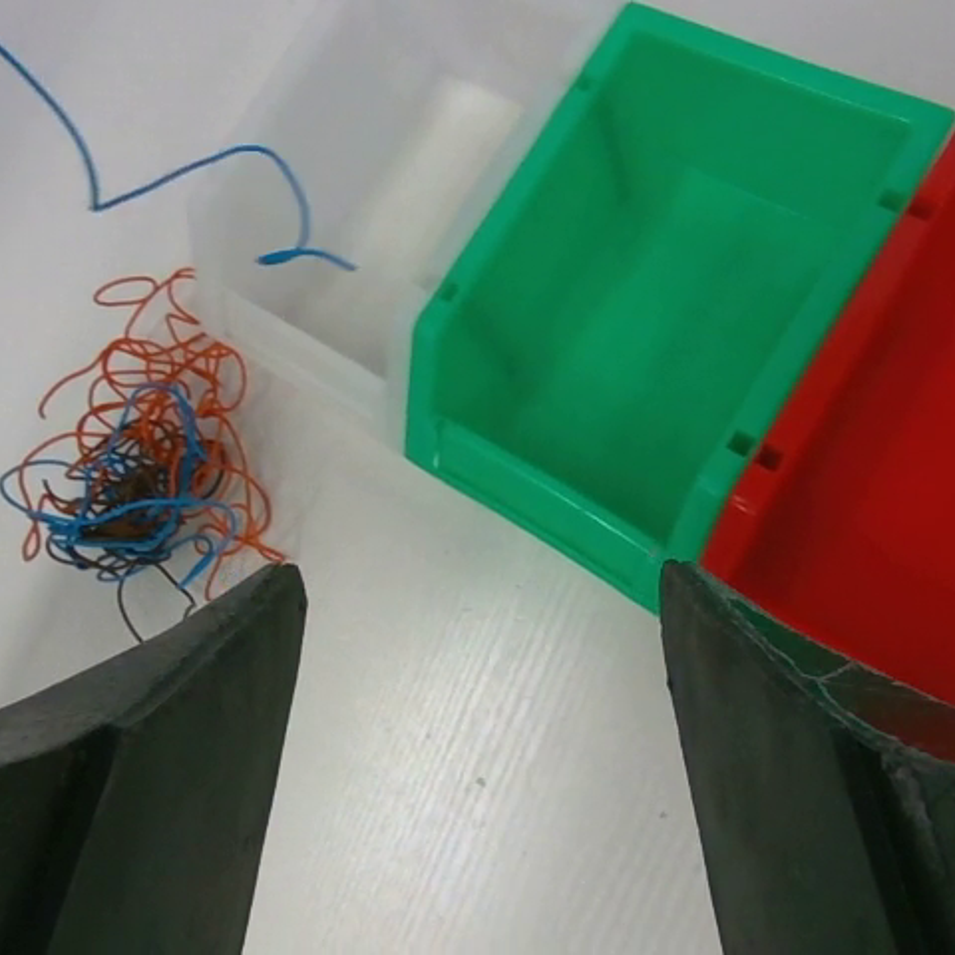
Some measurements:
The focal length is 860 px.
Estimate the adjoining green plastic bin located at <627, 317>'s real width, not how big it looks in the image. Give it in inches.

It measures about 4.6 inches.

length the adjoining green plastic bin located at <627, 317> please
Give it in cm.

I make the adjoining green plastic bin located at <627, 317> about 18.1 centimetres.

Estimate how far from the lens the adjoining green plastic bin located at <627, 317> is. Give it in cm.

Close to 35.8 centimetres.

